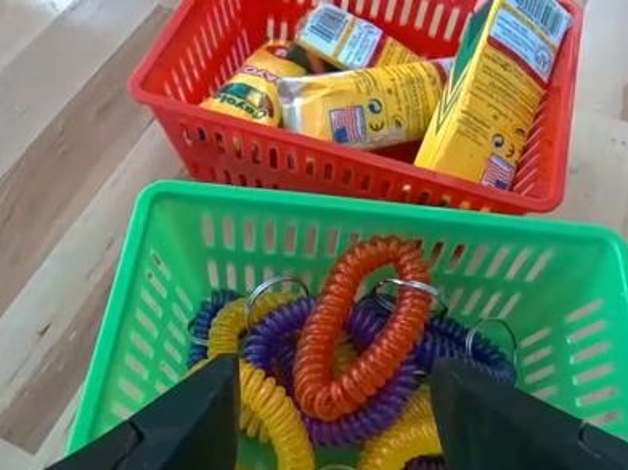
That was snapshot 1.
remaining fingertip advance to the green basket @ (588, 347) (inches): 2
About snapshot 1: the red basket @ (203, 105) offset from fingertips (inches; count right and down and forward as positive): -2, -2, 4
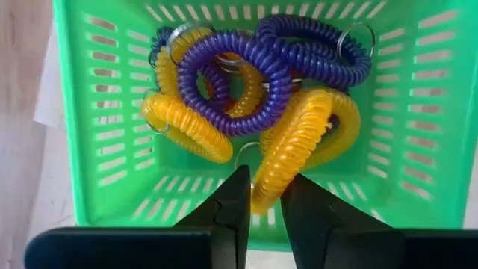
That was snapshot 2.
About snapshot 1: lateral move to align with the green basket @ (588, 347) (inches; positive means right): 3
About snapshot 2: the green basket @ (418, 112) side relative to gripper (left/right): right
